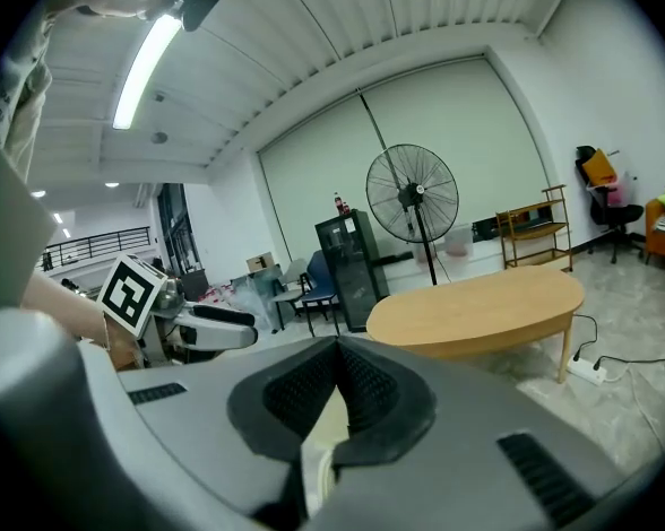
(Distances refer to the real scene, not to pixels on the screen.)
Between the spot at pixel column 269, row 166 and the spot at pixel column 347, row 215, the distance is 6 ft.
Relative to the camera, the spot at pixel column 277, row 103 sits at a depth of 6 ft.
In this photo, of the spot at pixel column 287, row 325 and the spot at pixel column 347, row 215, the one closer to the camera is the spot at pixel column 347, row 215.
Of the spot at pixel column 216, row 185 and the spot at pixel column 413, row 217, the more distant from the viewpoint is the spot at pixel column 216, row 185.
